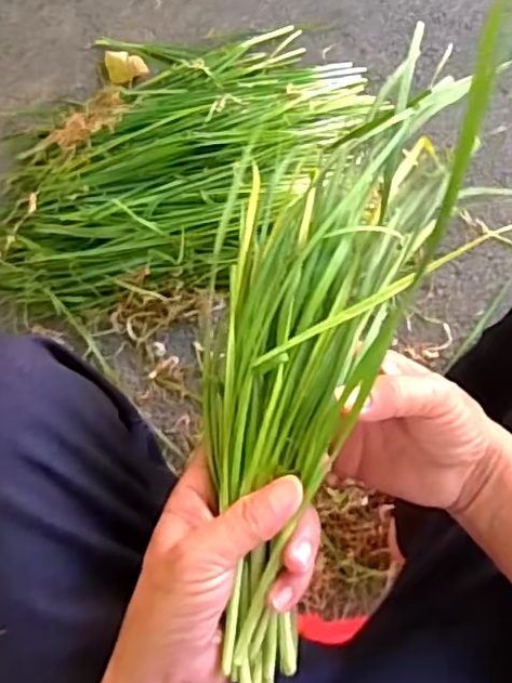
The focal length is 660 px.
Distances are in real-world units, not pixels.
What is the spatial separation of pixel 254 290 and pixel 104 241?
51.9 centimetres

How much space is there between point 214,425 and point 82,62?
0.757 meters

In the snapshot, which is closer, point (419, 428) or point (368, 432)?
point (419, 428)

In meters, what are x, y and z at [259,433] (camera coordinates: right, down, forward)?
(0.003, 0.045, 0.352)

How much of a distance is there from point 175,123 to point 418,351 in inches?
17.29

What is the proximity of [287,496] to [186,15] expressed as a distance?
825 millimetres

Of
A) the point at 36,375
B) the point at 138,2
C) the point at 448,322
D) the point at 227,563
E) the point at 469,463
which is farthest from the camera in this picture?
the point at 138,2

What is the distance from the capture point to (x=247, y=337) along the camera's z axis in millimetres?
364

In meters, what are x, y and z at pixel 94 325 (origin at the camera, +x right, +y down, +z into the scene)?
(-0.198, -0.025, 0.853)

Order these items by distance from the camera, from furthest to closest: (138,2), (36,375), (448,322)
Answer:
(138,2) → (448,322) → (36,375)

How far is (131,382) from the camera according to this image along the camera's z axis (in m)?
0.854

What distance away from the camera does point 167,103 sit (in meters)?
0.894

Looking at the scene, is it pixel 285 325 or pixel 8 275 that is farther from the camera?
pixel 8 275

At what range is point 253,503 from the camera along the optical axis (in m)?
0.335

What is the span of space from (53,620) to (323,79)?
0.733 metres

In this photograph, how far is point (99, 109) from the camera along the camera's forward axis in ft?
2.892

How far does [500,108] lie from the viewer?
33.46 inches

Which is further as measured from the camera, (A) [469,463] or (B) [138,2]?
(B) [138,2]

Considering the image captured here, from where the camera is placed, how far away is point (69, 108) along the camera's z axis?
0.873 metres

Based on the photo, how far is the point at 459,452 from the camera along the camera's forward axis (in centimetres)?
35.5

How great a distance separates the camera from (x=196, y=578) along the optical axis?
32.7 cm

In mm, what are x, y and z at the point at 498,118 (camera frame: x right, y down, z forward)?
(338, -309, 852)

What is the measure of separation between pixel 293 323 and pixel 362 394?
0.201 ft
